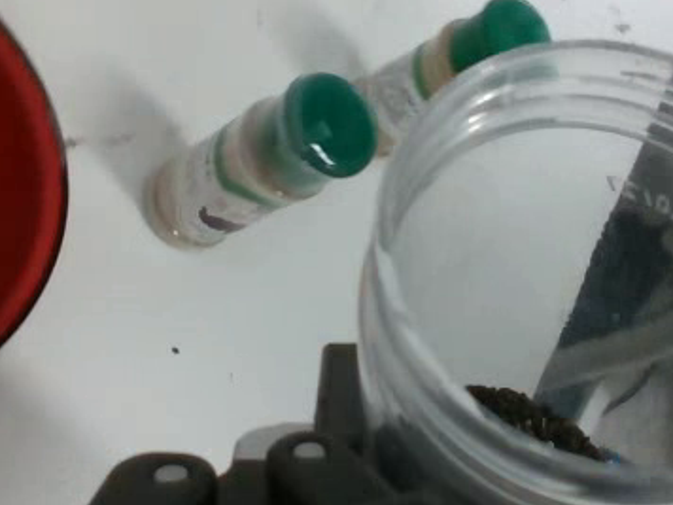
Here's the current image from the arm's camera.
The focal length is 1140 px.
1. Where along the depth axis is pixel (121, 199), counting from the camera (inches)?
about 17.3 in
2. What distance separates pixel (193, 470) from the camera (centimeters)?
about 14.2 cm
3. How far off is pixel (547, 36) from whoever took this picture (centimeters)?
about 45.0 cm
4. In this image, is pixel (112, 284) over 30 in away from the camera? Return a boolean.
false
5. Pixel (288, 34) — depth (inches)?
about 19.9 in
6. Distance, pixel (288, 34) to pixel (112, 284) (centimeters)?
about 14.6 cm
